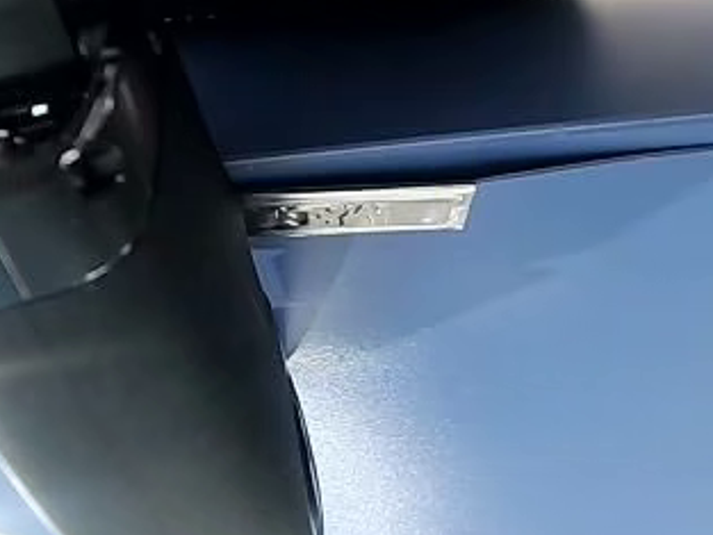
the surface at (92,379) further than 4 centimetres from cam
Yep.
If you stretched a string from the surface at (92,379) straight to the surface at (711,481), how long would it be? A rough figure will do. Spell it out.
Thirteen centimetres.
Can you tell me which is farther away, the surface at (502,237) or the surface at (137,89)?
The surface at (502,237).
